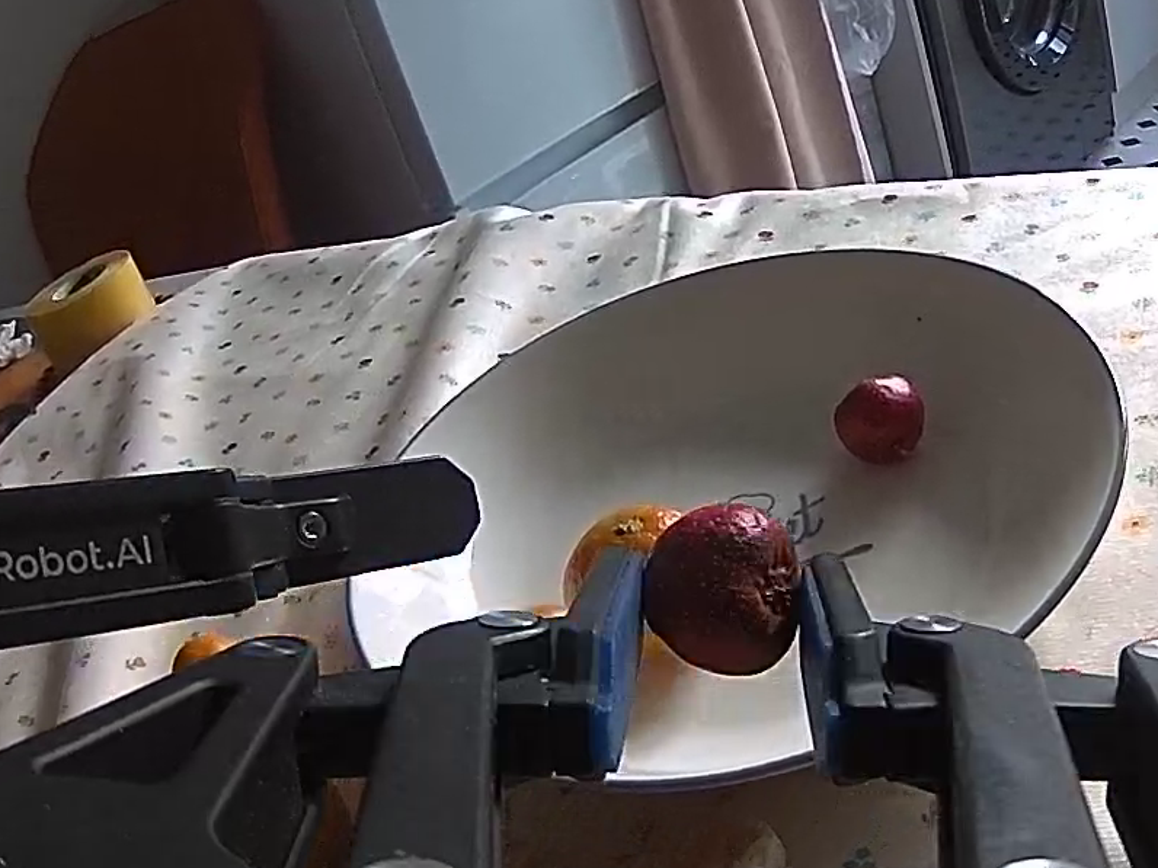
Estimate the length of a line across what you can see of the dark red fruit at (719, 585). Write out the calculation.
True size ≈ 2.1 cm
Opposite edges: (715, 673), (724, 503)
Apparent size = sqrt((724 - 715)^2 + (673 - 503)^2) = 170 px
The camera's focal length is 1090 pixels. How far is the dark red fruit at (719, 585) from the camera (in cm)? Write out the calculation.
Depth = focal length * true size / apparent size = 1090 * 2.1 / 170 = 13.5 cm
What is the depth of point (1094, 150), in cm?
204.8
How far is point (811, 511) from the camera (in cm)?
29.6
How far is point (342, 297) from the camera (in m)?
0.546
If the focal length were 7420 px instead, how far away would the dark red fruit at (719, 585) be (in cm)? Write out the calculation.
Depth = focal length * true size / apparent size = 7420 * 2.1 / 170 = 91.7 cm
